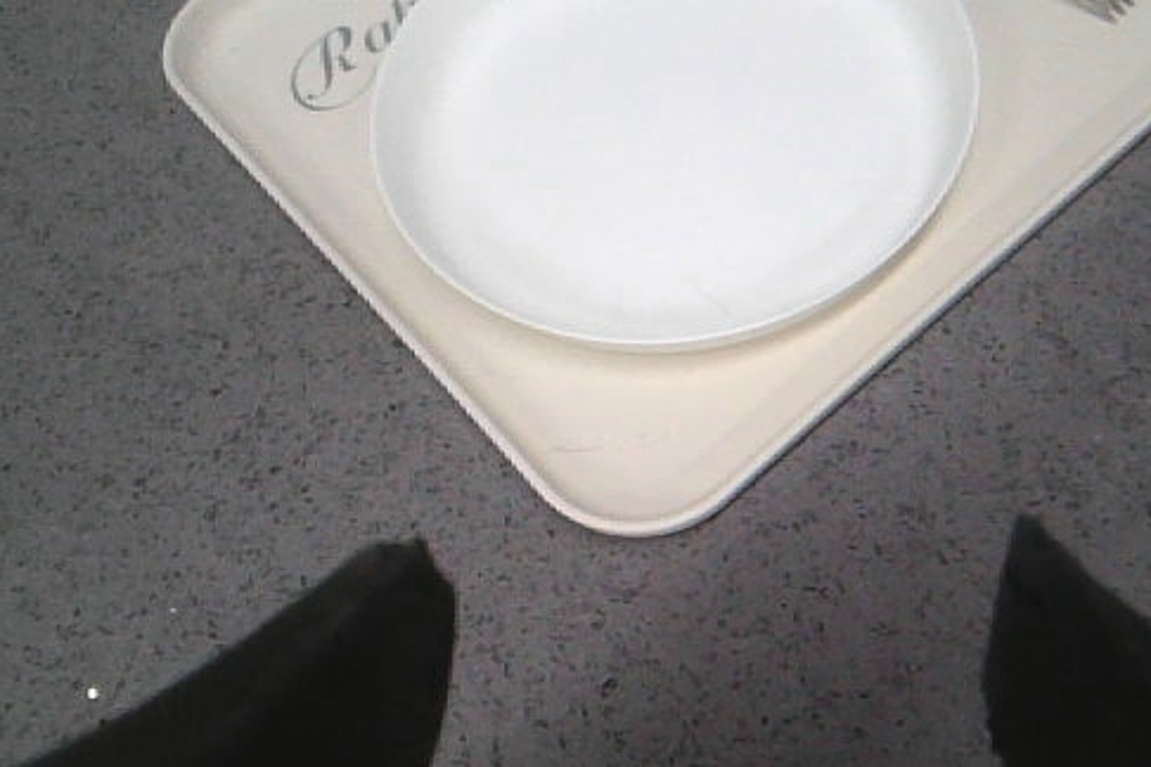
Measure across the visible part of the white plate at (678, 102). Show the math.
Physical size ≈ 18.2 cm
Opposite edges: (375, 111), (974, 111)
Size in pixels = 974 - 375 = 599 px
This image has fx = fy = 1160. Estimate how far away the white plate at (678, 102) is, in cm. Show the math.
Distance from the camera = focal length × physical size / size in pixels = 1160 × 18.2 / 599 = 35.2 cm
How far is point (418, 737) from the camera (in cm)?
10.6
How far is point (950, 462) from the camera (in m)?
0.30
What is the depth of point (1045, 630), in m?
0.10
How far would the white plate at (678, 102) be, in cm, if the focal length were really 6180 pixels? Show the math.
Distance from the camera = focal length × physical size / size in pixels = 6180 × 18.2 / 599 = 187.8 cm
